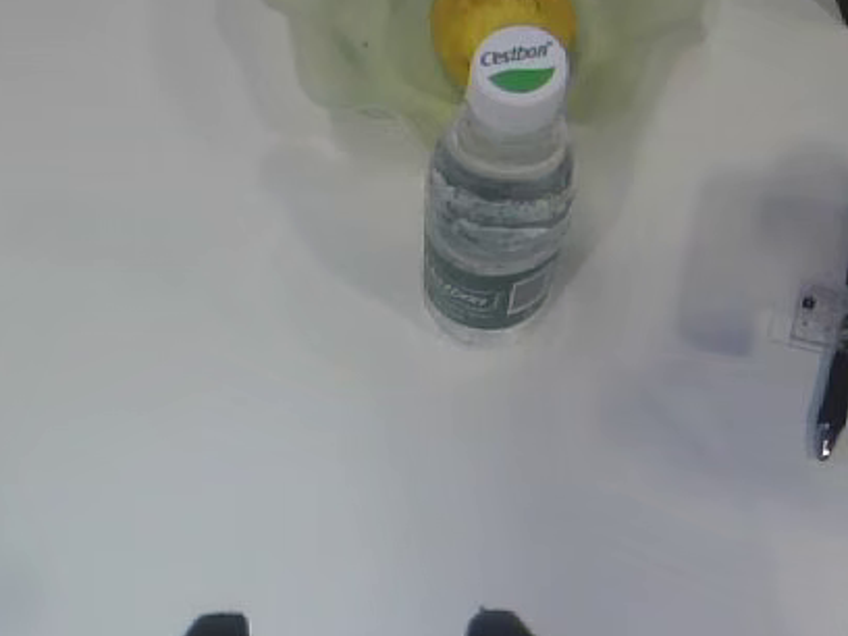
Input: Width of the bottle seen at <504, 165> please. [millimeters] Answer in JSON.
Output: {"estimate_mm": 54}
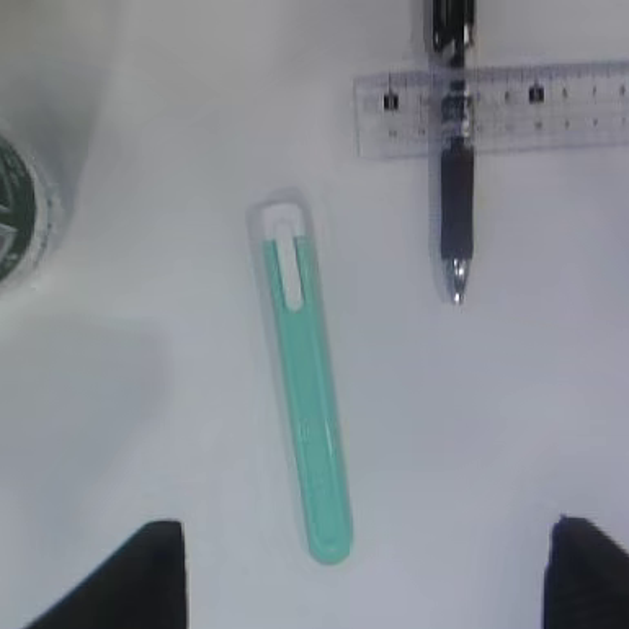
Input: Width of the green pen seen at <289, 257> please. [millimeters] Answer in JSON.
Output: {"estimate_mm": 16}
